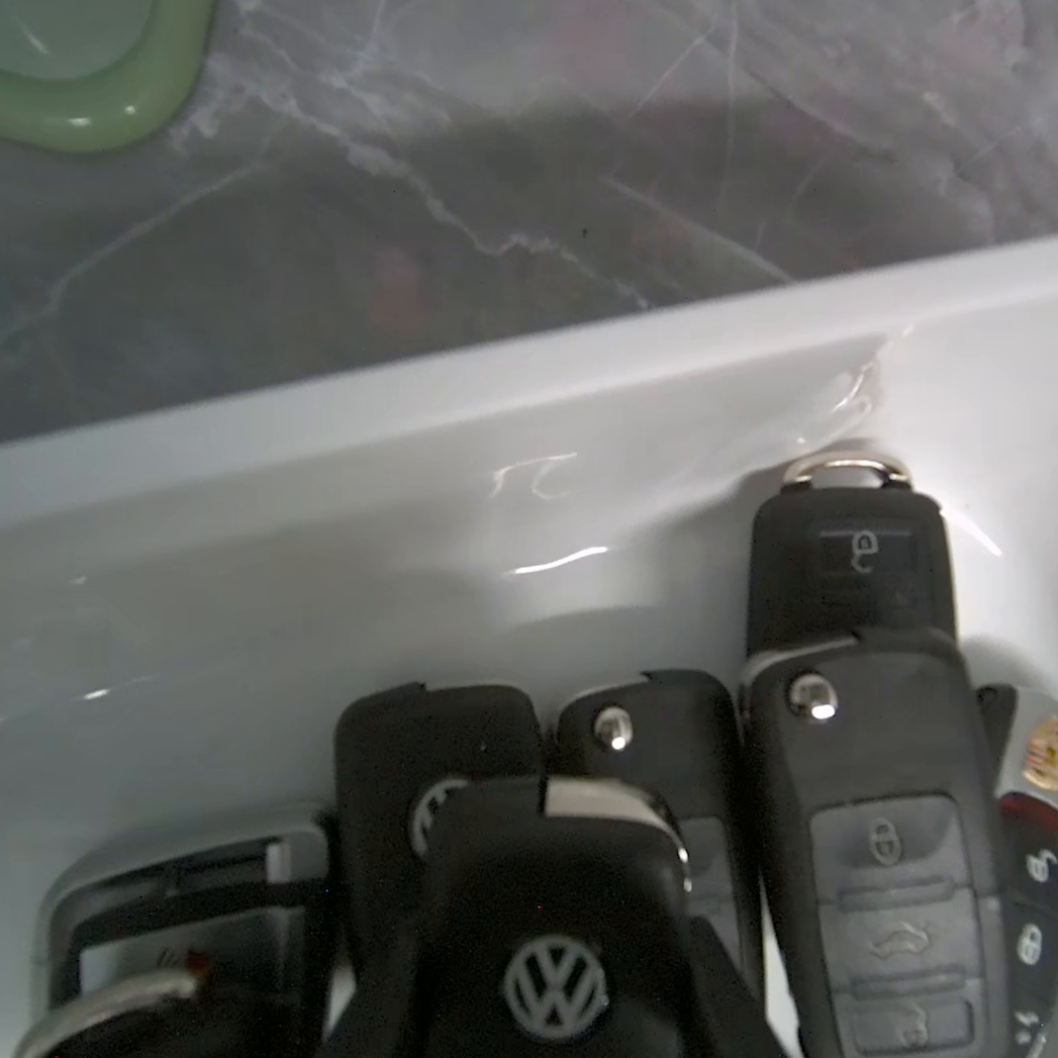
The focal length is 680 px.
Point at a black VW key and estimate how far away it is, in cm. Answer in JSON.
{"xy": [551, 964], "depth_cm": 7.1}
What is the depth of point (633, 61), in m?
0.135
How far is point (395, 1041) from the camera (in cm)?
7.1
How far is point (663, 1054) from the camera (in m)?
0.071
